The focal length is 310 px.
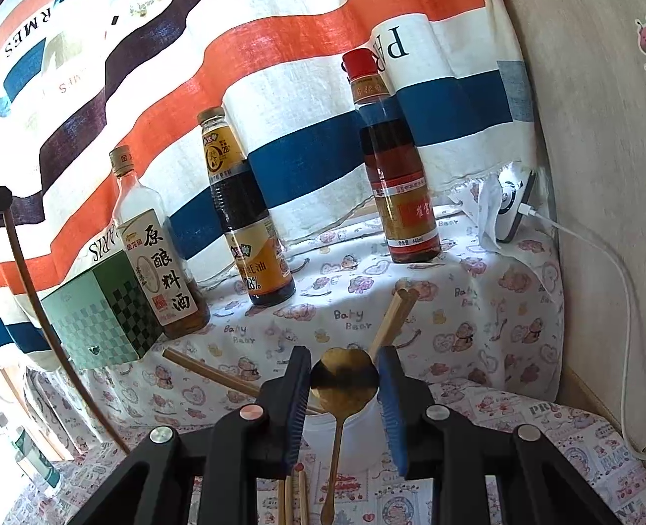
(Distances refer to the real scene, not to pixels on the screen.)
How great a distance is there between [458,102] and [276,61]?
0.192 meters

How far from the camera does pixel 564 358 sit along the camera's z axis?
282 mm

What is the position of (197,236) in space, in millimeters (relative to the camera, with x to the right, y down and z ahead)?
(-170, -36, 388)

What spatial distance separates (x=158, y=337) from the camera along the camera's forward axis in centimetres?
38.6

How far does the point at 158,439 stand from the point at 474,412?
32.4 centimetres

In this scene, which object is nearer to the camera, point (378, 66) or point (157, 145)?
point (378, 66)

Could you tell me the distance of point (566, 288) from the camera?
0.264 m

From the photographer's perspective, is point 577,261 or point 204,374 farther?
point 577,261

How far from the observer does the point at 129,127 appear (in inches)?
12.66

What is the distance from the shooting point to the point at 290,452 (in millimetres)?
69

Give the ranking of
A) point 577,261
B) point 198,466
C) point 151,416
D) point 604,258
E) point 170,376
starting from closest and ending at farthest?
point 198,466, point 604,258, point 577,261, point 170,376, point 151,416

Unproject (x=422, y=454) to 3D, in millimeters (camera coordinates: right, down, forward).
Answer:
(25, 49, 63)

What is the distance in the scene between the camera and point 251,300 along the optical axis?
0.376 meters

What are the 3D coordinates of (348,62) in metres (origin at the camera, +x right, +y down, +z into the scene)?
(0.025, -0.228, 0.292)

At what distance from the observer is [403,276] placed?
318mm

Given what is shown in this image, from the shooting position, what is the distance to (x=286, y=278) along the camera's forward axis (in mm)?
368

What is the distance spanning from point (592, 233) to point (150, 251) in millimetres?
480

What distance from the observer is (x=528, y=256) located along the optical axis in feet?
0.890

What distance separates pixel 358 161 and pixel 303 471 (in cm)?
35.6

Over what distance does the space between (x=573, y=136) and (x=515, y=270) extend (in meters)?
0.160

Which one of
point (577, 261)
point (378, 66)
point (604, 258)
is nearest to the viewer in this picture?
point (604, 258)

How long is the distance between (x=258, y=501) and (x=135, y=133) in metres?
0.469
